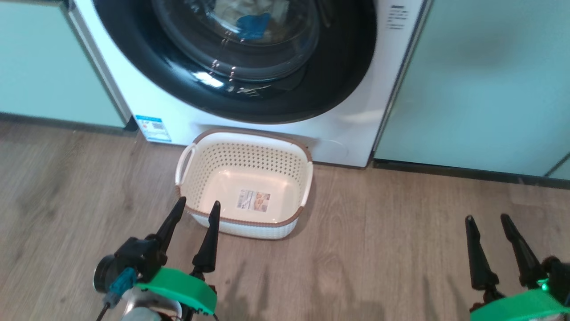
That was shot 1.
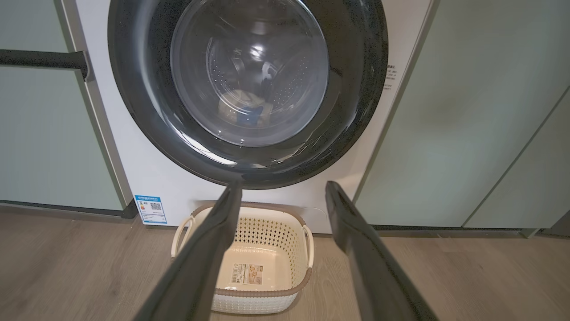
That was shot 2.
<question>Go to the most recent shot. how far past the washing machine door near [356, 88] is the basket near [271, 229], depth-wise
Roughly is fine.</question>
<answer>approximately 22 cm</answer>
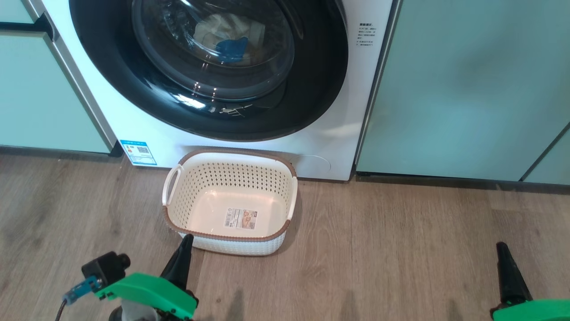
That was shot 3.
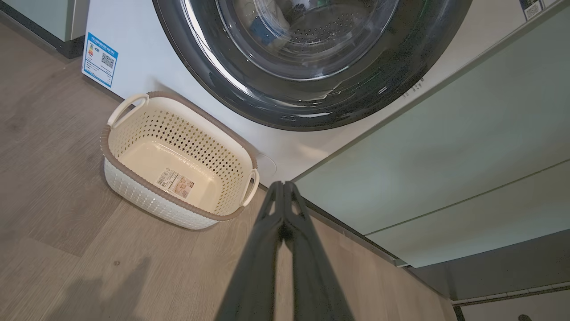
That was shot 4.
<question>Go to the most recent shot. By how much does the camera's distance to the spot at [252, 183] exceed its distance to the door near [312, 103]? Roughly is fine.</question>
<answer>approximately 12 cm</answer>
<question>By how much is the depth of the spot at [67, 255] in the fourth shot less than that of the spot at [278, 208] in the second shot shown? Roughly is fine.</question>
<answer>24 cm</answer>
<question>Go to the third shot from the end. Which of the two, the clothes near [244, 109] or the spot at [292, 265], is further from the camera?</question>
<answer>the spot at [292, 265]</answer>
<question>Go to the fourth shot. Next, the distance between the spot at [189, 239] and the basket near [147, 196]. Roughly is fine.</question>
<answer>approximately 16 cm</answer>
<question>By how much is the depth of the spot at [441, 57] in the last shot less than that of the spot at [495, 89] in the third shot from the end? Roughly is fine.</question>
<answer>8 cm</answer>
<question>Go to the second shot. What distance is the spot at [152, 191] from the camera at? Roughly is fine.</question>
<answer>approximately 56 cm</answer>
